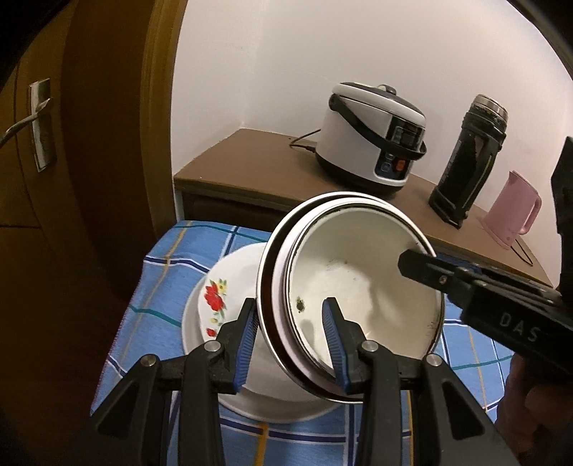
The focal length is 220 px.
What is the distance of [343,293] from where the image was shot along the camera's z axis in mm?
156

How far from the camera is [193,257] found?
0.260 m

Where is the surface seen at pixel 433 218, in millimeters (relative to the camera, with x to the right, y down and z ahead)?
(324, -63, 414)

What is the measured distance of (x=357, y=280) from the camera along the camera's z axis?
159 millimetres

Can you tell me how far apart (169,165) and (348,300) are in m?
0.305

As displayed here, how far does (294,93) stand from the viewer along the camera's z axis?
541 mm

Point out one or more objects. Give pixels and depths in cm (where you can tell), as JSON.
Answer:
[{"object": "flowered bowl", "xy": [229, 315]}, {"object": "blue checked cloth", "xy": [172, 272], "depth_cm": 24.0}]

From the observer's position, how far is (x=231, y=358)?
0.239 ft

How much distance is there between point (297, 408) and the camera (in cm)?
15.4

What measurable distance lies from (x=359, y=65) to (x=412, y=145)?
1.180ft

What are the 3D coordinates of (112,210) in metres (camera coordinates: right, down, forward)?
(-0.295, -0.060, 0.278)

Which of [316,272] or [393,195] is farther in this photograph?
[393,195]

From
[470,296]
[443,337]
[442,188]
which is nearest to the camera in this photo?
[470,296]

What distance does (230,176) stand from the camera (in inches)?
13.79

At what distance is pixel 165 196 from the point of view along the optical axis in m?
0.301

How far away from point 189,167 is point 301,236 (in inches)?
13.05

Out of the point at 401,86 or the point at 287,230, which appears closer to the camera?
the point at 287,230
